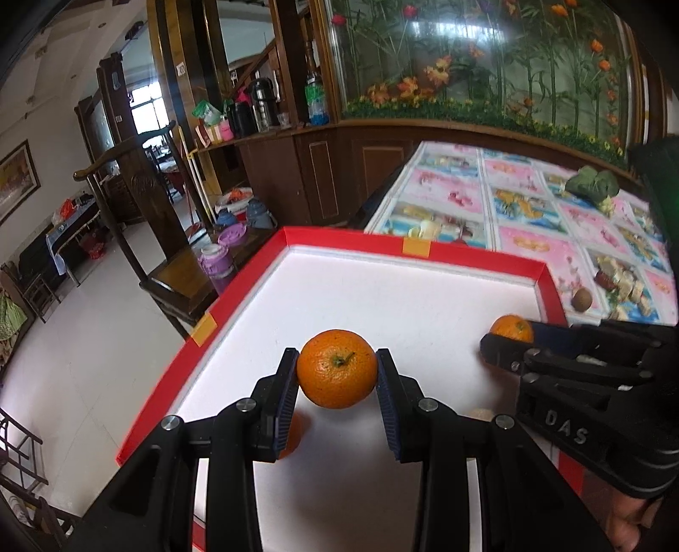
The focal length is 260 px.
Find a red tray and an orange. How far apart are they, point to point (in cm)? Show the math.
Red tray: pixel (547, 282), depth ≈ 17.0 cm
Orange: pixel (337, 367), depth ≈ 10.1 cm
Offset across the image ≈ 18.4 cm
Depth offset = 17.0 − 10.1 = 6.9 cm
Distance = √(offset across the image² + depth offset²) = √(18.4² + 6.9²) = 19.7 cm
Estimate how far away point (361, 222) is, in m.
0.32
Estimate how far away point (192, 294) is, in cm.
69.9
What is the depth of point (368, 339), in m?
0.18
